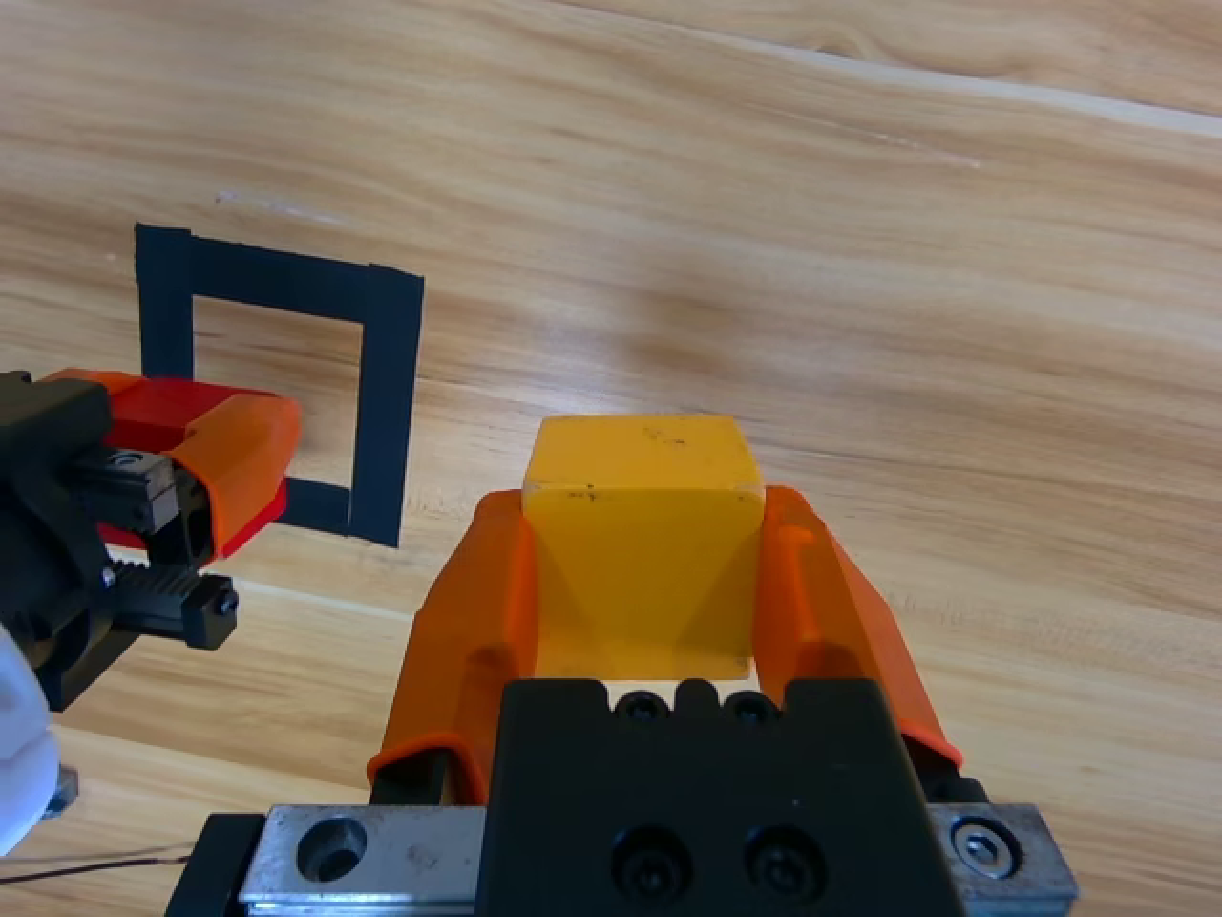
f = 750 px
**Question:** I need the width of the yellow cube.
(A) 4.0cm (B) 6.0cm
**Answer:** A

